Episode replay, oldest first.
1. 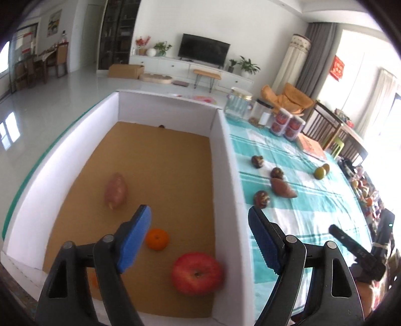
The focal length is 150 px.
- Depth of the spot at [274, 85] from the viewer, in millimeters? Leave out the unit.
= 2372
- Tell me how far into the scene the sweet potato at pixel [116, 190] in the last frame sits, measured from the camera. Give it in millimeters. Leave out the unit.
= 242
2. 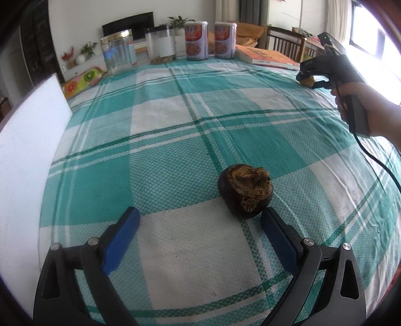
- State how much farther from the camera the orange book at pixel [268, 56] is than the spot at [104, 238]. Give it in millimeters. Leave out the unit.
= 288
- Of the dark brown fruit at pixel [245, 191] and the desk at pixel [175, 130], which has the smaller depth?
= dark brown fruit
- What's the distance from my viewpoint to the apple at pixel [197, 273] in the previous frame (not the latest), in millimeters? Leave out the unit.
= 157
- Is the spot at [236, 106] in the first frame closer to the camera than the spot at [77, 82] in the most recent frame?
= No.
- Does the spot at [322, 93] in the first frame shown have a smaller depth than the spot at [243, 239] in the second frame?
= No.
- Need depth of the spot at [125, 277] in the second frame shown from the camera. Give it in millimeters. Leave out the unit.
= 81
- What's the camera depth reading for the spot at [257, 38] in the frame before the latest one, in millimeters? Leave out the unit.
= 1937
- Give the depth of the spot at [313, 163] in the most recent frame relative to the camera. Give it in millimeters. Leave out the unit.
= 140
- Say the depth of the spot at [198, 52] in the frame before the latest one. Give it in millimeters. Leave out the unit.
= 2233
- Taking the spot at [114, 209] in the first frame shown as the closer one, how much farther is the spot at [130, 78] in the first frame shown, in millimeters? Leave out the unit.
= 1976
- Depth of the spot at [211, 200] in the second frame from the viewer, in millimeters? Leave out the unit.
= 119
